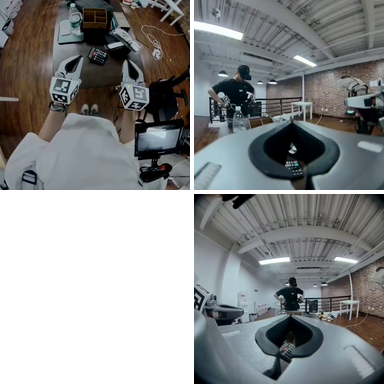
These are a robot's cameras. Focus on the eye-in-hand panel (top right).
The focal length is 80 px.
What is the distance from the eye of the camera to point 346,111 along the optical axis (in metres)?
2.572

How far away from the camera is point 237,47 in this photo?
78.30 inches

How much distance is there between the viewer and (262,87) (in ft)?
20.579

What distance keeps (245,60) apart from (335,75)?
4.161 meters

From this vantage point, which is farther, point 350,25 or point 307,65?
point 307,65

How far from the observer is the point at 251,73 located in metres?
5.265

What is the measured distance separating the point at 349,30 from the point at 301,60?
1872 mm

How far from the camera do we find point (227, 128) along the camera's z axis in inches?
27.51

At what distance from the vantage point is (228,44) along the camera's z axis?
69.94 inches

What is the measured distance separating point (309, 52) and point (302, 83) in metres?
1.969

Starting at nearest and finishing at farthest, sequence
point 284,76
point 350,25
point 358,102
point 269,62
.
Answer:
point 358,102 → point 350,25 → point 269,62 → point 284,76

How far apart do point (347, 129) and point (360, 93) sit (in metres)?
2.207

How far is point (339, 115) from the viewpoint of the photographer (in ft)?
9.976

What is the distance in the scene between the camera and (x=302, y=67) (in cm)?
400.7

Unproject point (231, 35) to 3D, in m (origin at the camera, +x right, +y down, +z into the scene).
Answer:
(-1.251, -1.222, 1.071)

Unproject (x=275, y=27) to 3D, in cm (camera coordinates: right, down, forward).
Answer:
(-36.8, -183.4, 156.6)

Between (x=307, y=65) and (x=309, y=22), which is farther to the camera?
(x=307, y=65)

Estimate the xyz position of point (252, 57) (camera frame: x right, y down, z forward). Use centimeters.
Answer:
(-155.6, -152.4, 275.5)

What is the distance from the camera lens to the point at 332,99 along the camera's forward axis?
3.257 m

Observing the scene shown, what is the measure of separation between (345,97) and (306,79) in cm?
230.1

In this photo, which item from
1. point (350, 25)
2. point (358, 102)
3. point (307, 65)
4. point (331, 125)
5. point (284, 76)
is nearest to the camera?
point (358, 102)

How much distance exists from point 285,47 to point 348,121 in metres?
3.850

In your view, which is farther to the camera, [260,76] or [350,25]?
[260,76]
